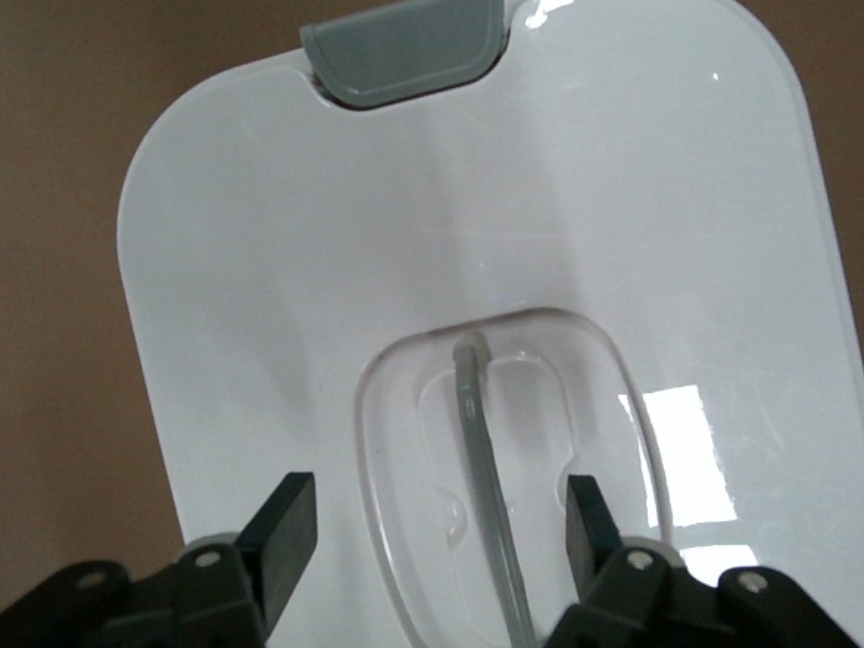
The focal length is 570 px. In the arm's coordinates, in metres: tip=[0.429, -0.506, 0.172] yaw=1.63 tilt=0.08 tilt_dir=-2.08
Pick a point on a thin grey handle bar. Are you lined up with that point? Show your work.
Thin grey handle bar: pixel (487, 458)
Spot straight below the gripper: (450, 483)
Gap right in the image ≈ 0.014 m
Gap up in the image ≈ 0.008 m
Image right, in the arm's axes = (cos(yaw), sin(yaw)) = (cos(1.63), sin(1.63)) = (-0.059, 0.998)
Image up, in the arm's axes = (-sin(yaw), cos(yaw)) = (-0.998, -0.059)
Move = gap right × image right + gap up × image up = 0.014 × (-0.059, 0.998) + 0.008 × (-0.998, -0.059) = (-0.009, 0.013) m
Target = tip + move = (0.429, -0.506) + (-0.009, 0.013) = (0.420, -0.493) m
Length of the move = √((-0.009)² + 0.013²) = 0.016 m
Lined up (within 0.02 m)? 0.016 < 0.02, so yes
